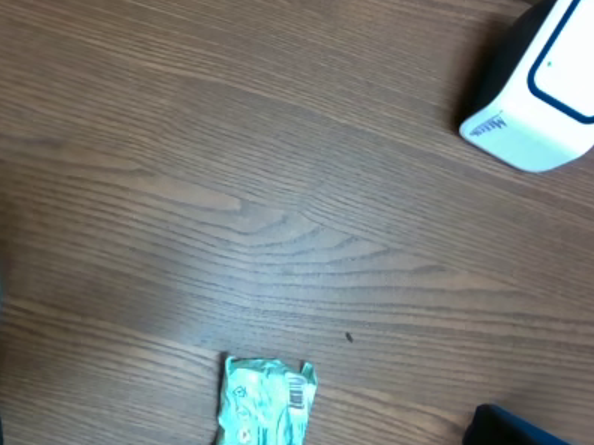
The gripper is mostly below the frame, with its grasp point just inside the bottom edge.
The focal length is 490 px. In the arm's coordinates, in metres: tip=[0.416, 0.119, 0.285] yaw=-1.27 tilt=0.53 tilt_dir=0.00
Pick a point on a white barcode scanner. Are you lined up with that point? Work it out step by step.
White barcode scanner: pixel (582, 42)
Spot straight below the gripper: (163, 315)
Offset right in the image: about 0.301 m
Offset up in the image: about 0.205 m
Image right, in the arm's axes = (cos(yaw), sin(yaw)) = (cos(-1.27), sin(-1.27)) = (0.296, -0.955)
Image up, in the arm's axes = (-sin(yaw), cos(yaw)) = (0.955, 0.296)
Move = offset right * image right + offset up * image up = 0.301 * (0.296, -0.955) + 0.205 * (0.955, 0.296) = (0.285, -0.227) m
Goal = tip + move = (0.416, 0.119) + (0.285, -0.227) = (0.701, -0.108) m
Length of the move = sqrt(0.285^2 + (-0.227)^2) = 0.364 m
Lined up (within 0.02 m)? 0.364 >= 0.02, so no
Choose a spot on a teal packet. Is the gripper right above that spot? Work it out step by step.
Teal packet: pixel (266, 390)
Spot straight below the gripper: (163, 315)
Offset right in the image: about 0.077 m
Offset up in the image: about -0.055 m
Image right, in the arm's axes = (cos(yaw), sin(yaw)) = (cos(-1.27), sin(-1.27)) = (0.296, -0.955)
Image up, in the arm's axes = (-sin(yaw), cos(yaw)) = (0.955, 0.296)
Move = offset right * image right + offset up * image up = 0.077 * (0.296, -0.955) + (-0.055) * (0.955, 0.296) = (-0.030, -0.090) m
Goal = tip + move = (0.416, 0.119) + (-0.030, -0.090) = (0.386, 0.029) m
Length of the move = sqrt((-0.030)^2 + (-0.090)^2) = 0.095 m
Lined up (within 0.02 m)? 0.095 >= 0.02, so no
